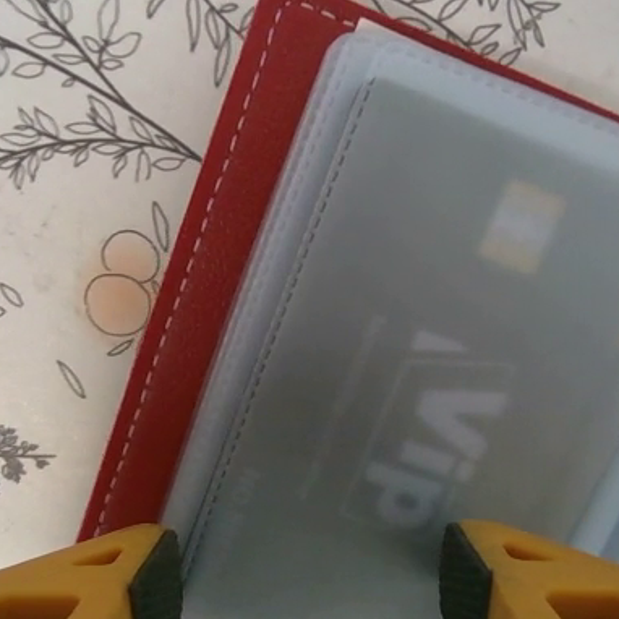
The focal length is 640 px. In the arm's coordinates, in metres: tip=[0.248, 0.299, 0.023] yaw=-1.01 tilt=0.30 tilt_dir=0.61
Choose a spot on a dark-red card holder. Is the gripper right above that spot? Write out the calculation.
Dark-red card holder: pixel (193, 260)
Going straight down, the gripper lands at: (311, 555)
Gap right in the image ≈ -0.016 m
Gap up in the image ≈ 0.043 m
Image right, in the arm's axes = (cos(yaw), sin(yaw)) = (cos(-1.01), sin(-1.01)) = (0.532, -0.847)
Image up, in the arm's axes = (-sin(yaw), cos(yaw)) = (0.847, 0.532)
Move = gap right × image right + gap up × image up = -0.016 × (0.532, -0.847) + 0.043 × (0.847, 0.532) = (0.028, 0.036) m
Target = tip + move = (0.248, 0.299) + (0.028, 0.036) = (0.276, 0.335) m
Distance to move = √(0.028² + 0.036²) = 0.046 m
Lined up (within 0.02 m)? 0.046 ≥ 0.02, so no
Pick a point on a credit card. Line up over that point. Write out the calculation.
Credit card: pixel (428, 405)
Going straight down, the gripper lands at: (311, 555)
Gap right in the image ≈ 0.017 m
Gap up in the image ≈ 0.023 m
Image right, in the arm's axes = (cos(yaw), sin(yaw)) = (cos(-1.01), sin(-1.01)) = (0.532, -0.847)
Image up, in the arm's axes = (-sin(yaw), cos(yaw)) = (0.847, 0.532)
Move = gap right × image right + gap up × image up = 0.017 × (0.532, -0.847) + 0.023 × (0.847, 0.532) = (0.029, -0.002) m
Target = tip + move = (0.248, 0.299) + (0.029, -0.002) = (0.277, 0.297) m
Distance to move = √(0.029² + (-0.002)²) = 0.029 m
Lined up before the move (within 0.02 m)? 0.029 ≥ 0.02, so no
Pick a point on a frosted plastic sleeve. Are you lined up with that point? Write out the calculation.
Frosted plastic sleeve: pixel (274, 470)
Going straight down, the gripper lands at: (311, 555)
Gap right in the image ≈ -0.005 m
Gap up in the image ≈ 0.013 m
Image right, in the arm's axes = (cos(yaw), sin(yaw)) = (cos(-1.01), sin(-1.01)) = (0.532, -0.847)
Image up, in the arm's axes = (-sin(yaw), cos(yaw)) = (0.847, 0.532)
Move = gap right × image right + gap up × image up = -0.005 × (0.532, -0.847) + 0.013 × (0.847, 0.532) = (0.008, 0.011) m
Target = tip + move = (0.248, 0.299) + (0.008, 0.011) = (0.256, 0.310) m
Distance to move = √(0.008² + 0.011²) = 0.014 m
Lined up (within 0.02 m)? 0.014 < 0.02, so yes
